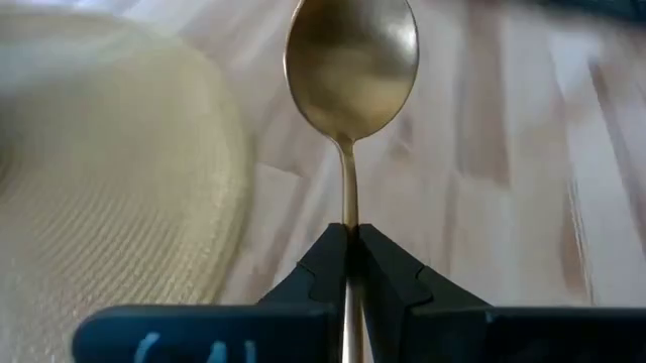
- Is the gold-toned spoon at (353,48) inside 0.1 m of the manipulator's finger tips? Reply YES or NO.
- YES
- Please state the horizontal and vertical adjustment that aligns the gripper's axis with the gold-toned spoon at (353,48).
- 0.001 m left / 0.060 m up
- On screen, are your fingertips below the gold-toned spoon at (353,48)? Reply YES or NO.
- YES
